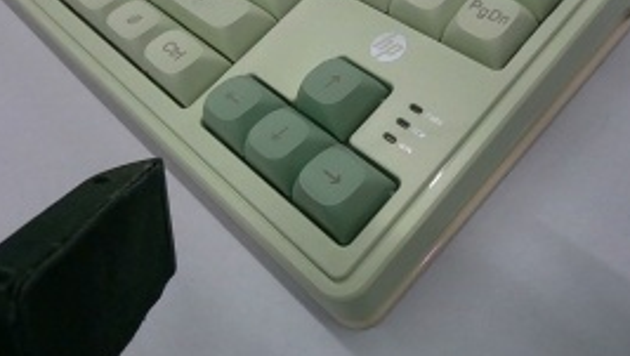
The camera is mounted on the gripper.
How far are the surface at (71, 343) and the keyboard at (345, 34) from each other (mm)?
Close to 101 millimetres.
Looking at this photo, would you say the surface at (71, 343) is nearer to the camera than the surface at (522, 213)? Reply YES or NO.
YES
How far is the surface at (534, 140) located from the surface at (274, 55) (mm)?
Roughly 76 millimetres in a straight line.
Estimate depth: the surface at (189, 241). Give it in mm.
The surface at (189, 241) sits about 152 millimetres away.
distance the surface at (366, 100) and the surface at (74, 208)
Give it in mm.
Approximately 72 millimetres.
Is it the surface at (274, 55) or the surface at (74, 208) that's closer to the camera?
The surface at (74, 208) is closer to the camera.
